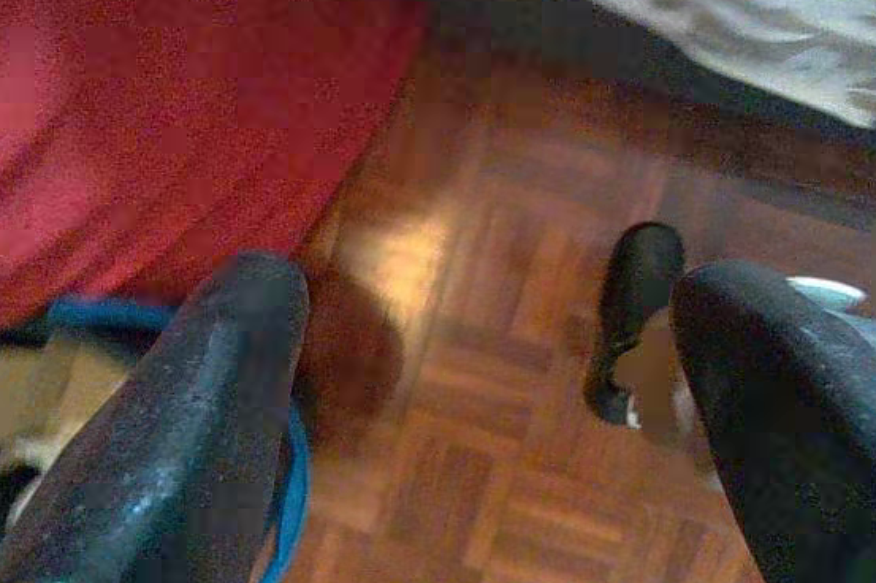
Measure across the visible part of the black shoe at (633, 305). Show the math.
Actual size ≈ 19.8 cm
Opposite edges: (597, 415), (660, 224)
Size in the image = √((660 - 597)² + (415 - 224)²) = 201 px
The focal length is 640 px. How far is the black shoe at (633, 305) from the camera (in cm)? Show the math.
Distance = focal length · actual size / size in the image = 640 · 19.8 / 201 = 63.0 cm
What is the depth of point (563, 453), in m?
0.65
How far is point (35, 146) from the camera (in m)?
0.27
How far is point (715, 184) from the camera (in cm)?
61.3
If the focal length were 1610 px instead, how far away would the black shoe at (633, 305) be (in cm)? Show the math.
Distance = focal length · actual size / size in the image = 1610 · 19.8 / 201 = 158.6 cm
